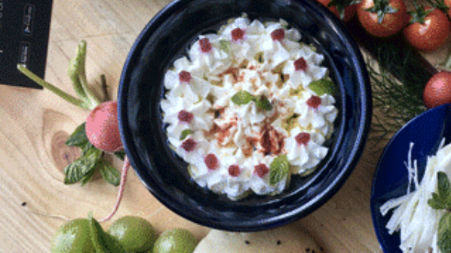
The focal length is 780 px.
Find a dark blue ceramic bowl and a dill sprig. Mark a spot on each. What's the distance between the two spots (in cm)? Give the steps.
Dark blue ceramic bowl: pixel (176, 42), depth ≈ 53.6 cm
Dill sprig: pixel (394, 91), depth ≈ 55.7 cm
Difference across the image ≈ 15.5 cm
Depth difference = 55.7 - 53.6 = 2.1 cm
Total distance = √(difference across the image² + depth difference²) = √(15.5² + 2.1²) = 15.6 cm
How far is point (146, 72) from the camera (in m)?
0.520
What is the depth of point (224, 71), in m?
0.525
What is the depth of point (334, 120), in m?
0.527
